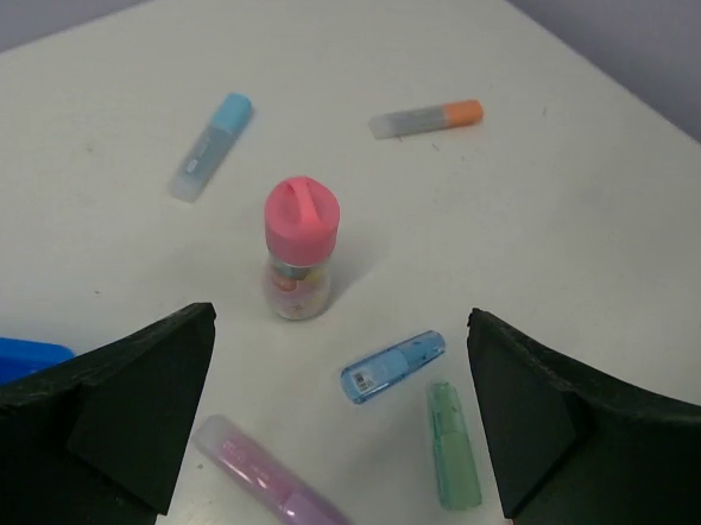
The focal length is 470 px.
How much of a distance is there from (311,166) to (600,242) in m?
0.276

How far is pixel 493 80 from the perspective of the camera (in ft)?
1.689

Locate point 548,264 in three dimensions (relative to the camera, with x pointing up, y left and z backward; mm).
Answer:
(-2, -175, -409)

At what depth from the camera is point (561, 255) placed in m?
0.415

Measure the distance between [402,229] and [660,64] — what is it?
39.9 cm

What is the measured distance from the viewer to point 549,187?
453 millimetres

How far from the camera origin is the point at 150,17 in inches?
19.08

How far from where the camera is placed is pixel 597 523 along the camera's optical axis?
71mm

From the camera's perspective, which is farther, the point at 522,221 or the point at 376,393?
the point at 522,221

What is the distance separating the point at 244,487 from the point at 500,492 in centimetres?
22.0

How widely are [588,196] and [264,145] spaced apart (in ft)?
1.038

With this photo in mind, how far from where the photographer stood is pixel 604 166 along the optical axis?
0.477m

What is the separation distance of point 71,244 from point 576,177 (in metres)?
0.458

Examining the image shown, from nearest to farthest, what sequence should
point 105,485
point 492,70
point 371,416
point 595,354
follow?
point 105,485
point 371,416
point 595,354
point 492,70

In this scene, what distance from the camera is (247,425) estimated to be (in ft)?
1.025

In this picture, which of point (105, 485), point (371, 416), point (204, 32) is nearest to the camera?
point (105, 485)

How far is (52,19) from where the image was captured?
44.6 centimetres

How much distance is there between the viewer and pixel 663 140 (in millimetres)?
509

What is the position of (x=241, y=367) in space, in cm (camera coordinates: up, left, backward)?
(-7.4, 7.7, -33.0)

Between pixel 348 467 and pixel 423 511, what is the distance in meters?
0.056

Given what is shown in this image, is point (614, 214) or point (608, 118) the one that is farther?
point (608, 118)

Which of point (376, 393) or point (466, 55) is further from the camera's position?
point (466, 55)

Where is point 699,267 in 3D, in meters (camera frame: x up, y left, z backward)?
(-0.005, -0.330, -0.432)
